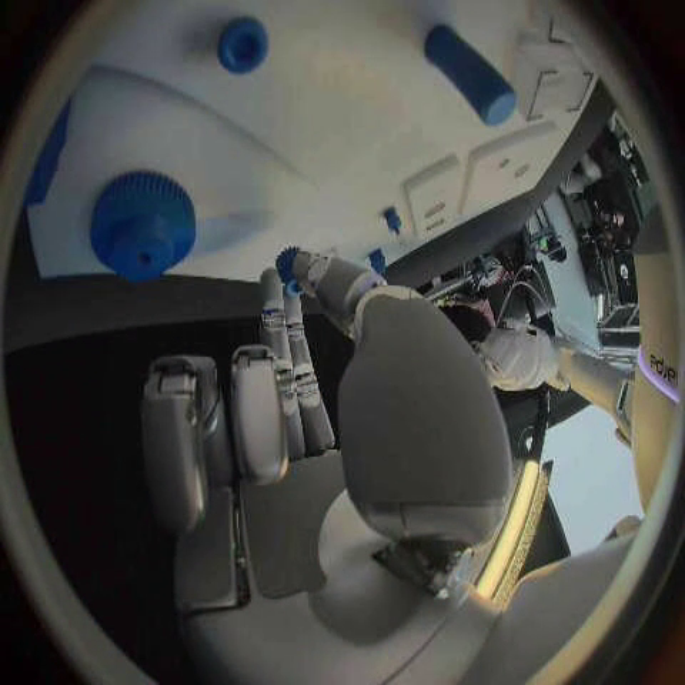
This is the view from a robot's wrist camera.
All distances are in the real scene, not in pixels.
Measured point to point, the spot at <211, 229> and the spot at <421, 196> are 17 centimeters apart.
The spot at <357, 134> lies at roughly 8 centimeters from the camera.
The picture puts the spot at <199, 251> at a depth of 12 centimeters.
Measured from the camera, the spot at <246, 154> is 7 centimeters away.
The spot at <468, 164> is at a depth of 12 centimeters.
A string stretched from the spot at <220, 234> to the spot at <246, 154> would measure 6 centimeters.
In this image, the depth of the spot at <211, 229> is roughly 10 centimeters.
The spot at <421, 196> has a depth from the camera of 15 centimeters.
